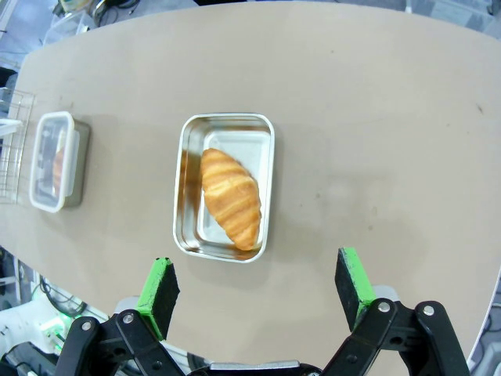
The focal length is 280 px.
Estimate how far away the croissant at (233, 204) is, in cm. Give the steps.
Physical size ~ 12.9 cm
Opposite edges: (224, 153), (241, 249)
Size in pixels = sqrt((241 - 224)**2 + (249 - 153)**2) = 97 px
Depth = focal length * physical size / size in pixels = 280 * 12.9 / 97 = 37.2 cm
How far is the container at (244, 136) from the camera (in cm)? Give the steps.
Physical size ~ 19.0 cm
Opposite edges: (217, 259), (228, 114)
Size in pixels = sqrt((228 - 217)**2 + (259 - 114)**2) = 145 px
Depth = focal length * physical size / size in pixels = 280 * 19.0 / 145 = 36.7 cm
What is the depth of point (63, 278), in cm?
51.1
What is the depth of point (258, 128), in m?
0.38
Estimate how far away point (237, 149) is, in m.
0.40
